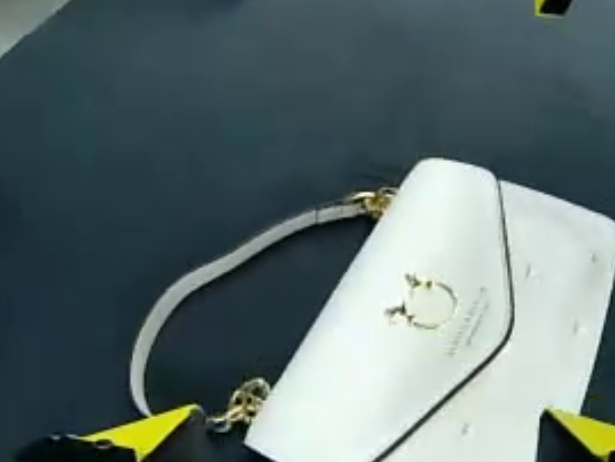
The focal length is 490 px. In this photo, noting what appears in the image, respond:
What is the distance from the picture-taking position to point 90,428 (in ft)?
0.837

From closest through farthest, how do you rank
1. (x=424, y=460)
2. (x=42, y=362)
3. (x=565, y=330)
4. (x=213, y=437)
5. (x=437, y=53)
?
(x=424, y=460), (x=565, y=330), (x=213, y=437), (x=42, y=362), (x=437, y=53)

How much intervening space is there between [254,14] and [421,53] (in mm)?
192

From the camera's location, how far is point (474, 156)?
356 millimetres

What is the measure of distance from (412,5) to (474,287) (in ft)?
1.274

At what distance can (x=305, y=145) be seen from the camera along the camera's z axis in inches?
14.68

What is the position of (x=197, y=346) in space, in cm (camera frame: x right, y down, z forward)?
(-6.7, 6.9, 28.3)

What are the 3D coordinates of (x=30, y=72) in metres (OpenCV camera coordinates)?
(-0.331, -0.187, 0.483)

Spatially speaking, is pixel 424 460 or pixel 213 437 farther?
pixel 213 437

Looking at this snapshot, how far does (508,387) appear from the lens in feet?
0.654

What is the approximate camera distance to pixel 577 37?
1.507 ft

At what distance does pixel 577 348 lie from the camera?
20.5 cm

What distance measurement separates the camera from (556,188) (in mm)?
334

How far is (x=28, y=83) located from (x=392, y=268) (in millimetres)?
469

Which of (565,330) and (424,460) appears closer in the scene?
(424,460)

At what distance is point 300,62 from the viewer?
1.432 feet

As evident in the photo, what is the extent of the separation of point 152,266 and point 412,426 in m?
0.204

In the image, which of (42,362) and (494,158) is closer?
(42,362)

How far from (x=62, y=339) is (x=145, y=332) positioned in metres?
0.064

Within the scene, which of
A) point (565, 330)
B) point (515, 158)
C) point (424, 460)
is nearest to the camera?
point (424, 460)

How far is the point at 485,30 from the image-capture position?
1.518ft

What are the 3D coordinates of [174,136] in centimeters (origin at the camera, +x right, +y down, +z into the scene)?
(-11.2, -7.9, 39.0)

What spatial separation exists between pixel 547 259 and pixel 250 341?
17.7cm
